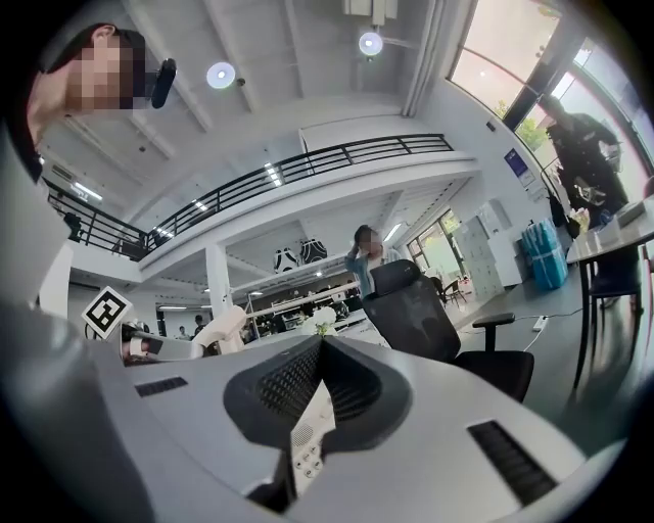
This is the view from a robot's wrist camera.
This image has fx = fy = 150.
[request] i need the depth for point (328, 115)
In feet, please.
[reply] That's 10.0 feet.
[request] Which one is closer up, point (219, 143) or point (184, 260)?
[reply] Point (184, 260) sits closer.
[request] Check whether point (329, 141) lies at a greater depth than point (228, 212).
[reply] yes
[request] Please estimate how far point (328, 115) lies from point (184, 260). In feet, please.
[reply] Looks like 15.0 feet.
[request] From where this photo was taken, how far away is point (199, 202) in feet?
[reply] Estimated at 8.9 feet.
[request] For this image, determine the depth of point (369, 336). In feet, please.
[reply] About 6.4 feet.
